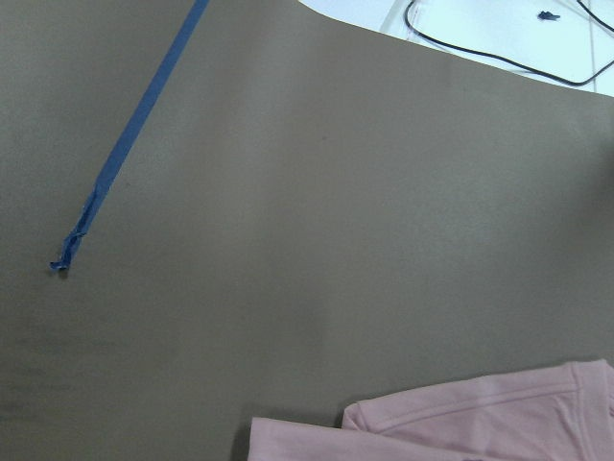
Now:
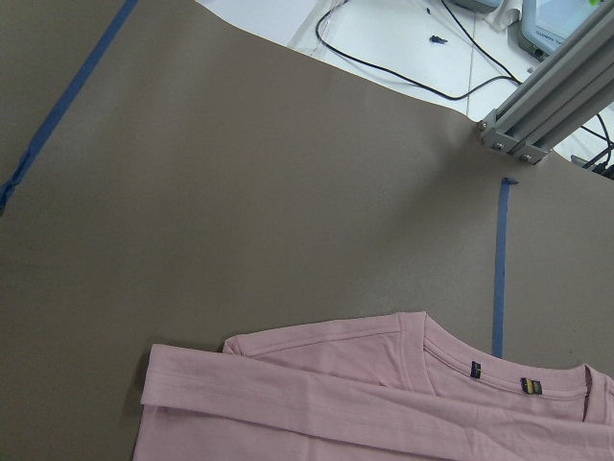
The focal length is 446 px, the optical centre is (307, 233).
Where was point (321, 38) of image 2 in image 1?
[412, 26]
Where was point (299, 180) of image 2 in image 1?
[430, 202]
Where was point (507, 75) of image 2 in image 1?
out of view
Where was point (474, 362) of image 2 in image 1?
out of view
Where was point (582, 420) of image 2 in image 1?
out of view
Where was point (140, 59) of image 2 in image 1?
[219, 65]
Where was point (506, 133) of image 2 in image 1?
out of view
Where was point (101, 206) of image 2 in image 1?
[187, 257]
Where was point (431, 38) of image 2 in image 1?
[540, 15]
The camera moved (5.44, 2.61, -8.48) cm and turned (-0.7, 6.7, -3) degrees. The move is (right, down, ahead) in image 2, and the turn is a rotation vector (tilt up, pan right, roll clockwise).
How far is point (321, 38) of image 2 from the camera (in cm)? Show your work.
In image 1: (412, 26)
Lens distortion: small
Without the rotation = (412, 26) rotated by (0.7, -6.7, 3) degrees = (369, 28)
Parallax in x = 369 - 321 = 48 px
Pixels from centre = 369 - 307 = 62 px
Depth = (focal length * move right - pixels from centre * move ahead) / parallax = (446 * 5.44 - 62 * (-8.48)) / 48 = (2426.24 - (-525.76)) / 48 = 2952 / 48 = 61.5 cm
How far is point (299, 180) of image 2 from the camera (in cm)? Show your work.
In image 1: (430, 202)
Lens distortion: small
Without the rotation = (430, 202) rotated by (0.7, -6.7, 3) degrees = (377, 202)
Parallax in x = 377 - 299 = 78 px
Pixels from centre = 377 - 307 = 70 px
Depth = (focal length * move right - pixels from centre * move ahead) / parallax = (446 * 5.44 - 70 * (-8.48)) / 78 = (2426.24 - (-593.6)) / 78 = 3019.84 / 78 = 38.7 cm
